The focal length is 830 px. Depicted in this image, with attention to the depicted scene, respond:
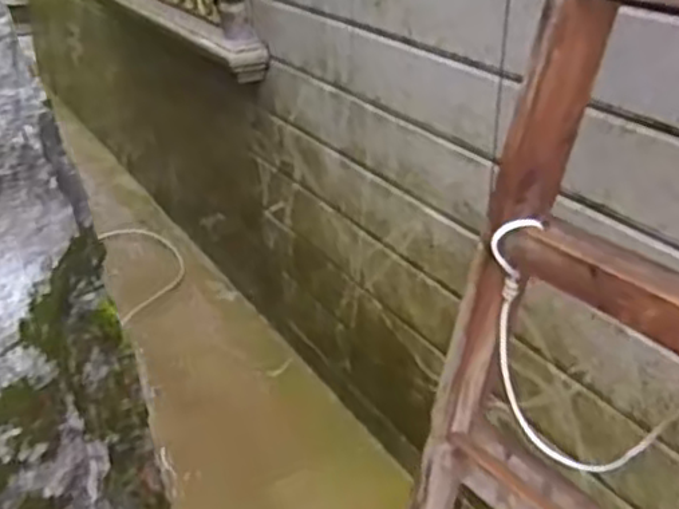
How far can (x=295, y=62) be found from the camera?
2047 mm

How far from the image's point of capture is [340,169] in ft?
6.43

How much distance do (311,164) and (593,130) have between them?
96.4 centimetres

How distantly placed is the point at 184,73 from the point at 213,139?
256 mm

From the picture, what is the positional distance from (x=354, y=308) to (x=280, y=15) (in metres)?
0.75

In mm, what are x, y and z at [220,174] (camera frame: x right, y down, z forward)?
(-396, -265, 2745)

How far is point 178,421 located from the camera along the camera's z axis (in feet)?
7.97

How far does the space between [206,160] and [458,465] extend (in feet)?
6.15

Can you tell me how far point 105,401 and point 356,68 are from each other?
4.074ft

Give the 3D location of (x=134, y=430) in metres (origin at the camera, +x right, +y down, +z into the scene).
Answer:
(-0.185, 0.159, 0.744)

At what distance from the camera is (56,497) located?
26.61 inches

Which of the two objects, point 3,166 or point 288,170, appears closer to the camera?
point 3,166

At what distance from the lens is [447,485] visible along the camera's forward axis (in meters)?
1.18

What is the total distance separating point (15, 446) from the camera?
0.63 metres

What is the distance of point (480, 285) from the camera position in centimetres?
108.6

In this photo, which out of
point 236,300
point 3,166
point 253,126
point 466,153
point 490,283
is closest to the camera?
point 3,166

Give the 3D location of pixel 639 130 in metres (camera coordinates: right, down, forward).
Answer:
(0.421, -0.174, 1.176)

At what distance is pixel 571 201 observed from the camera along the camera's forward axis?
1353 mm

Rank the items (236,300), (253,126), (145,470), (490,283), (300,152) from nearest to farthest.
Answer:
(145,470)
(490,283)
(300,152)
(253,126)
(236,300)

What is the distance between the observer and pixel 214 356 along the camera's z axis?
2.51m

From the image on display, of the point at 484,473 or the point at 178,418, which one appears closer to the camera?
the point at 484,473

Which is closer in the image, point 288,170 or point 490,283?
point 490,283

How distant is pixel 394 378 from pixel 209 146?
1.17 m
